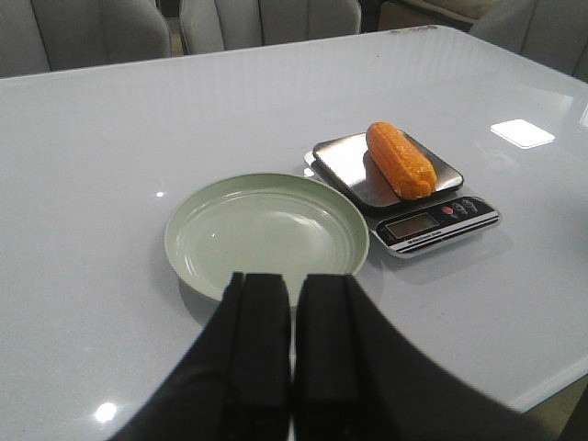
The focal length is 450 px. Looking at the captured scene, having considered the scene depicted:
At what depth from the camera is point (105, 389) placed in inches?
13.21

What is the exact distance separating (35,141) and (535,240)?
631 millimetres

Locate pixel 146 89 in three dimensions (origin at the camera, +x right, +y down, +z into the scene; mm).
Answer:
(-247, -184, 756)

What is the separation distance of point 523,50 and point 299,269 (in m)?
0.945

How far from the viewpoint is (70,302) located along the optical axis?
0.397m

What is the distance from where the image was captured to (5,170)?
1.811 ft

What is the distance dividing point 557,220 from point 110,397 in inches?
19.18

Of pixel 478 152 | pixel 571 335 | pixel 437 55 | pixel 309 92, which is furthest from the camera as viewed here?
pixel 437 55

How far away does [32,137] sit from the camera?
618 mm

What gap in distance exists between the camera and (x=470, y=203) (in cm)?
49.8

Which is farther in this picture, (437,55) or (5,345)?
(437,55)

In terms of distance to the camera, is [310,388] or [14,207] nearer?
[310,388]

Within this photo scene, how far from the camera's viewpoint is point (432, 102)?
0.761 m

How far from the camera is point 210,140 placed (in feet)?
2.073

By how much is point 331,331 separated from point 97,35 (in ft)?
3.607

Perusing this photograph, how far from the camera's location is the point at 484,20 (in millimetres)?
1045

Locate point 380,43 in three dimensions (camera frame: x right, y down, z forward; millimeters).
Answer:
(188, -342, 990)

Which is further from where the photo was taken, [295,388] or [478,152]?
[478,152]

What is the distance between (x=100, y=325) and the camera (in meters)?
0.379

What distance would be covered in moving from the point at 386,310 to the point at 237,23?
971mm

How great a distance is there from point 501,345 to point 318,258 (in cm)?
17.4

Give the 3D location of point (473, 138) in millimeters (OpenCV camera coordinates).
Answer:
(263, -90, 665)

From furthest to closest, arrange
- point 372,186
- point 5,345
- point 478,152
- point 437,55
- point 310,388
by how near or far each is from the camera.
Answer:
point 437,55, point 478,152, point 372,186, point 5,345, point 310,388
